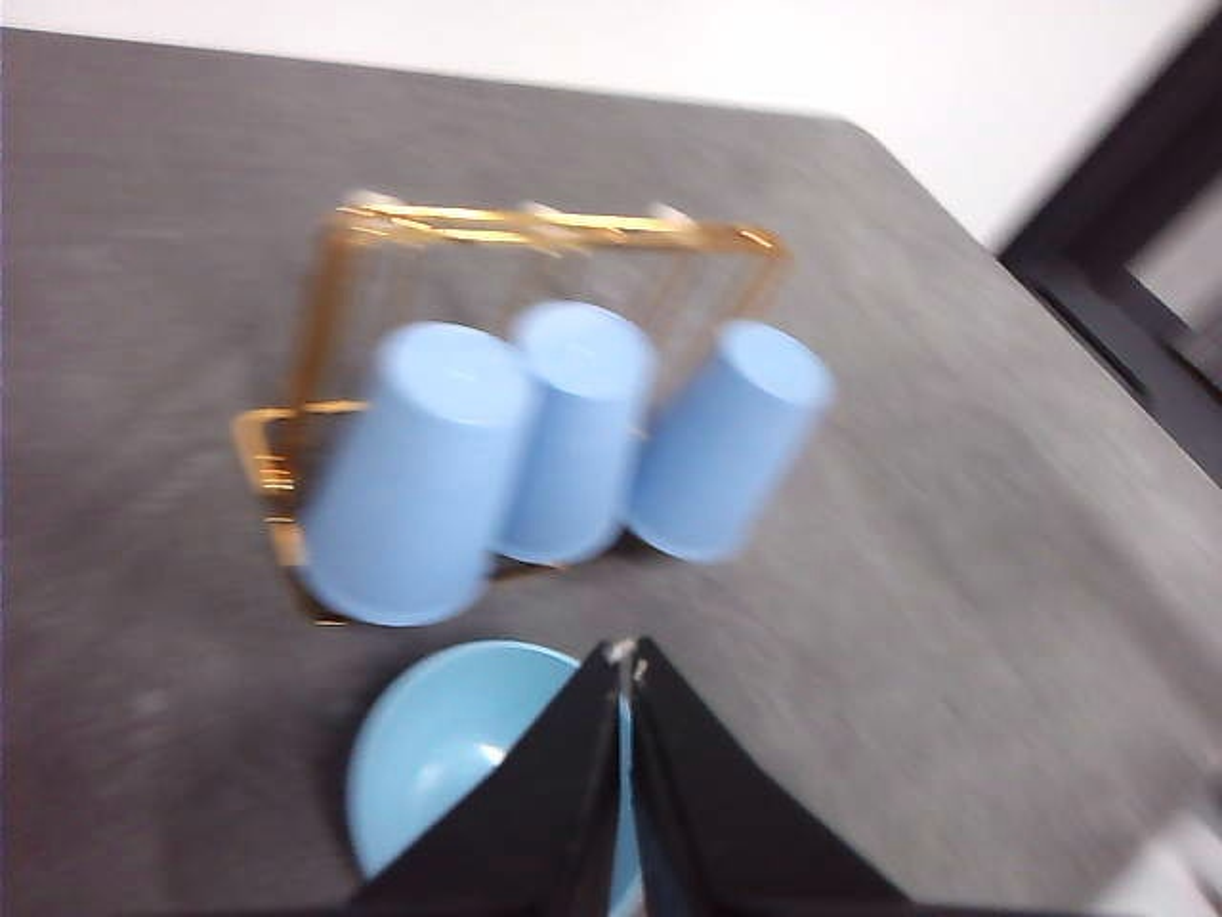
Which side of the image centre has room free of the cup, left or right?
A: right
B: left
A: right
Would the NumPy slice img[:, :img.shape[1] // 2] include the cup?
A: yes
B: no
A: yes
